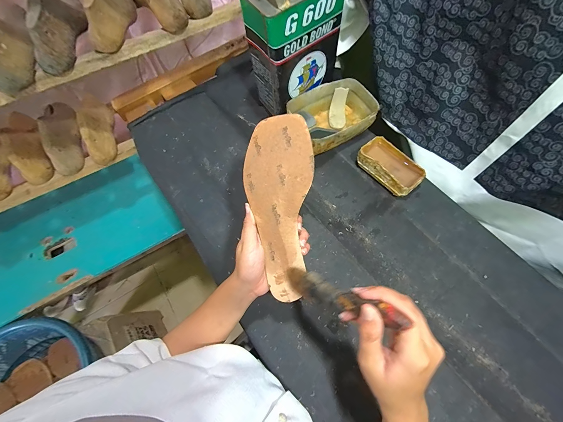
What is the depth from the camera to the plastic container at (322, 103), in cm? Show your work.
Edges: (312, 142), (379, 105)
Actual size across the view ≈ 16.9 cm
Apparent size = √((379 - 312)² + (142 - 105)²) = 77 px
Focal length ≈ 250 px
Distance = focal length × actual size / apparent size = 250 × 16.9 / 77 = 54.9 cm
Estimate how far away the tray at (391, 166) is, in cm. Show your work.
Edges: (363, 145), (416, 187)
Actual size across the view ≈ 14.0 cm
Apparent size = √((416 - 363)² + (187 - 145)²) = 68 px
Distance = focal length × actual size / apparent size = 250 × 14.0 / 68 = 51.5 cm
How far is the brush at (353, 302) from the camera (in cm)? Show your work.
Edges: (287, 275), (410, 327)
Actual size across the view ≈ 13.8 cm
Apparent size = √((410 - 287)² + (327 - 275)²) = 134 px
Distance = focal length × actual size / apparent size = 250 × 13.8 / 134 = 25.7 cm
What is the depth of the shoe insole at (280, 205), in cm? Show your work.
Edges: (282, 114), (282, 302)
Actual size across the view ≈ 23.9 cm
Apparent size = 302 - 114 = 188 px
Distance = focal length × actual size / apparent size = 250 × 23.9 / 188 = 31.8 cm
